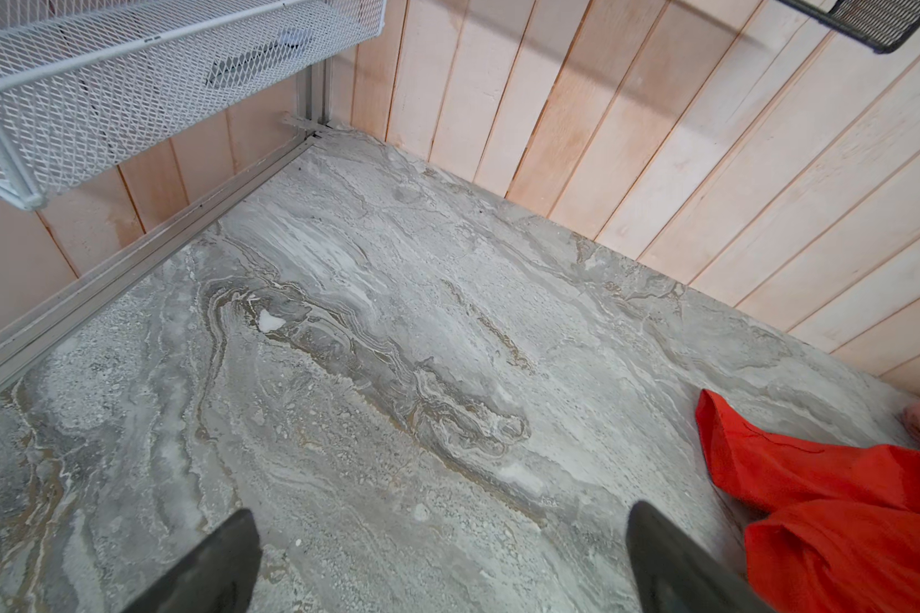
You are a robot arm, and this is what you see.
Query: What left/right and up/down correction puts the bright red garment seen at [864, 548] dead ahead of the jaws (m)?
Result: 0.29 m to the right, then 0.16 m down
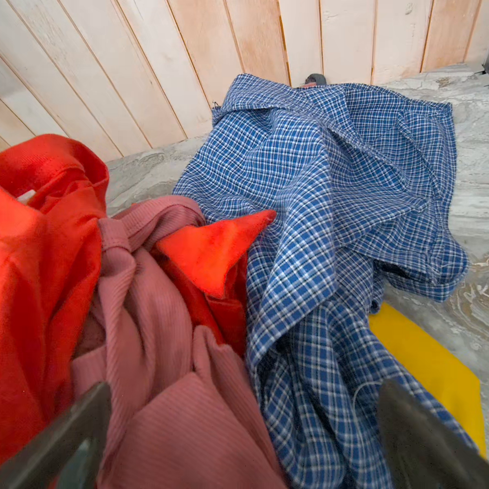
Query: What left/right and up/down correction puts the cloth seen at [337, 155] dead ahead of the jaws (m)?
Result: 0.08 m to the right, then 0.04 m up
